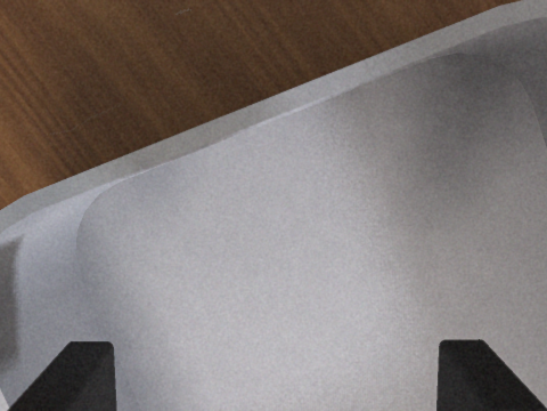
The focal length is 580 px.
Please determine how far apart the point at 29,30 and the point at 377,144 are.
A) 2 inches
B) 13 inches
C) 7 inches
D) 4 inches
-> D
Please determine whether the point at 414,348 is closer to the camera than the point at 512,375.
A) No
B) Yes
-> A
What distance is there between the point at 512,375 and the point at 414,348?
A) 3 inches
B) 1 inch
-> A
